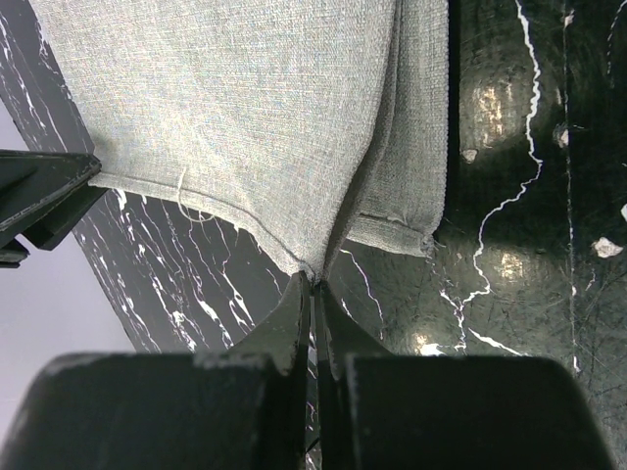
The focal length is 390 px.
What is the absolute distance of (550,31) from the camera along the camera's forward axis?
99 mm

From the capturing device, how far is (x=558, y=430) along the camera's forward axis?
0.099 feet

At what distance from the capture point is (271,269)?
237 millimetres

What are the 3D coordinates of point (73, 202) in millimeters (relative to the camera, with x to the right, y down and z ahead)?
(-183, -28, 286)

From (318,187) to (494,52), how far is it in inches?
3.14

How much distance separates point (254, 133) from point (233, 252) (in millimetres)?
101

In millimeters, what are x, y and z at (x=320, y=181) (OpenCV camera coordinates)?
(1, -24, 161)

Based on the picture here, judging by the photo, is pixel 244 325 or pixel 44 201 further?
pixel 244 325

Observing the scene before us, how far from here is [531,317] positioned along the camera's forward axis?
13.8cm

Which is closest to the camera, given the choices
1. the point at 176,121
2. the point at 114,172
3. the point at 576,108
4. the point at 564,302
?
the point at 576,108

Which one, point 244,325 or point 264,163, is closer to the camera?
point 264,163

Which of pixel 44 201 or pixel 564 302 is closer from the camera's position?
pixel 564 302

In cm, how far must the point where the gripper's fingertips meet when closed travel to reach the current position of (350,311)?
6.3

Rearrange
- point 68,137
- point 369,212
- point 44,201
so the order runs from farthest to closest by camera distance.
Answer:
point 68,137 > point 44,201 > point 369,212

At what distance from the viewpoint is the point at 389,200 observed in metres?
0.151

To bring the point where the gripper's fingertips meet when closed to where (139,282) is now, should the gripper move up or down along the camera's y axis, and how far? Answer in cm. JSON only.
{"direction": "down", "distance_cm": 2.9}

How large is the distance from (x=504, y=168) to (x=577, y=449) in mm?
108

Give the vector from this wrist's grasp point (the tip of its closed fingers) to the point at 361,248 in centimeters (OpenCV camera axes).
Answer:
(2.3, -1.5, 3.0)

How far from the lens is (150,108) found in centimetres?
22.7

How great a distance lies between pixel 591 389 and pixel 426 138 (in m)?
0.107

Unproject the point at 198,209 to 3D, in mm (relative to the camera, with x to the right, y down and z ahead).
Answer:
(-75, -19, 240)

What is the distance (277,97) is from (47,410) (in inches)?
5.93

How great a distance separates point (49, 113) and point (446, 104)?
16.13 inches

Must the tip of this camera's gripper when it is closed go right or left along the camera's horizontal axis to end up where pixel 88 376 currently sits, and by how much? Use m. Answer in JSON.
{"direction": "left", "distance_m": 0.018}

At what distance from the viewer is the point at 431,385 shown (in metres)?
0.032

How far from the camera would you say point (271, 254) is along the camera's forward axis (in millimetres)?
207

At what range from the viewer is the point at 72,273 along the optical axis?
57.1 cm
